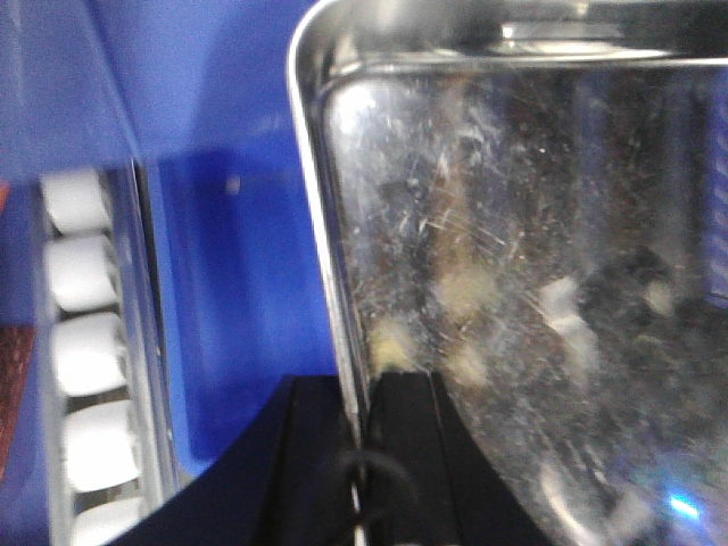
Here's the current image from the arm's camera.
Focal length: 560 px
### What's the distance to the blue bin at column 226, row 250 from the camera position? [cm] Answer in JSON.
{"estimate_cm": 73.3}

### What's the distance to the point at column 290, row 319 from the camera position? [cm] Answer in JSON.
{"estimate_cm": 73.1}

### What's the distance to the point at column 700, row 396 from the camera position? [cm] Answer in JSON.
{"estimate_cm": 16.2}

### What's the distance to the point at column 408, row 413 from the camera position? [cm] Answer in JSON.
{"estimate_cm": 9.6}

